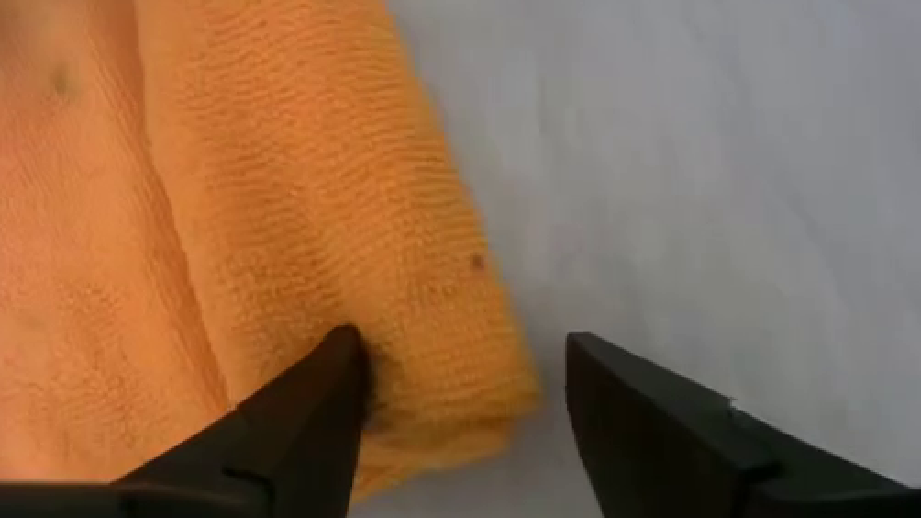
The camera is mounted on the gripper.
from the fingertips, is the cloth near (140, 184) under 5 centimetres away
Answer: No.
